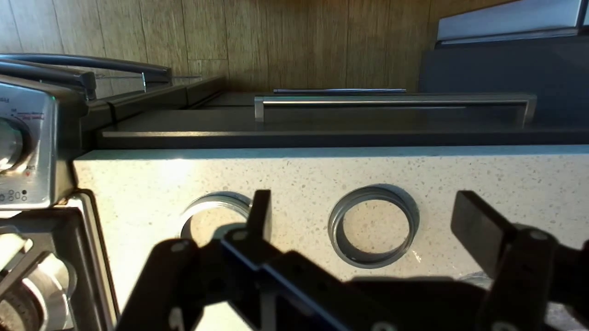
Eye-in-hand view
**Measure the width of the round metal-rimmed lid located at (387,193) from the image.
A. 1.9 centimetres
B. 5.5 centimetres
C. 9.4 centimetres
D. 3.2 centimetres**
C.

**What is the depth value of the round metal-rimmed lid located at (387,193)?
A. 21.8 centimetres
B. 8.9 centimetres
C. 34.1 centimetres
D. 14.0 centimetres**
C.

